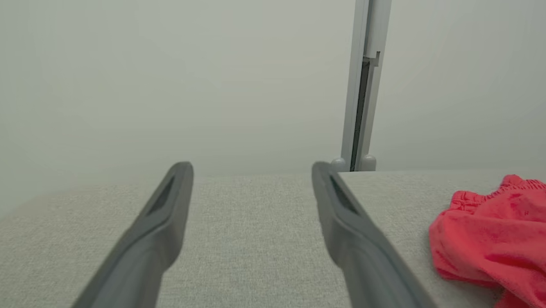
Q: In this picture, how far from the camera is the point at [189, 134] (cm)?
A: Approx. 78.9 centimetres.
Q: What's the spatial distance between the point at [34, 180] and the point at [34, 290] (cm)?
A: Approx. 69.7 centimetres.
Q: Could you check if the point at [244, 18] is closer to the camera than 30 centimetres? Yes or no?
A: No.
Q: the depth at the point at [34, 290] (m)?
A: Approx. 0.262 metres.
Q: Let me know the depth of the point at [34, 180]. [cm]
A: Approx. 80.7 centimetres.
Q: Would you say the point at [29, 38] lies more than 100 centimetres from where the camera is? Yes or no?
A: No.
